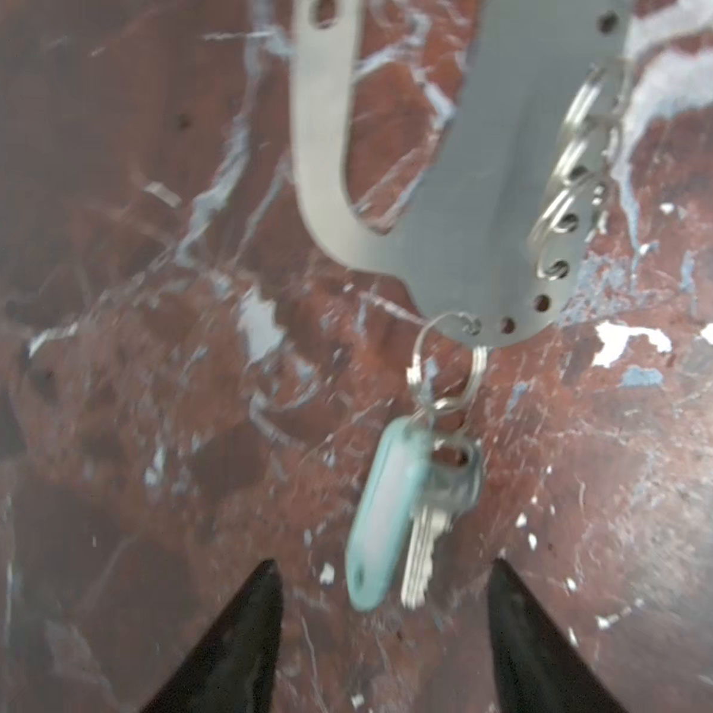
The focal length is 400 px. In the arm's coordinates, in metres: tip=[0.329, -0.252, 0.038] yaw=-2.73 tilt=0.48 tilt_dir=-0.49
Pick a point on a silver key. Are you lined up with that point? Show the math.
Silver key: at (451, 491)
Where the gripper would land: (400, 544)
Gap right in the picture ≈ 0.014 m
Gap up in the picture ≈ 0.014 m
Picture right, in the arm's axes = (cos(yaw), sin(yaw)) = (cos(-2.73), sin(-2.73)) = (-0.916, -0.400)
Picture up, in the arm's axes = (-sin(yaw), cos(yaw)) = (0.400, -0.916)
Move = gap right × picture right + gap up × picture up = 0.014 × (-0.916, -0.400) + 0.014 × (0.400, -0.916) = (-0.007, -0.018) m
Target = tip + move = (0.329, -0.252) + (-0.007, -0.018) = (0.322, -0.270) m
Length of the move = √((-0.007)² + (-0.018)²) = 0.019 m
Lined up (within 0.02 m)? 0.019 < 0.02, so yes
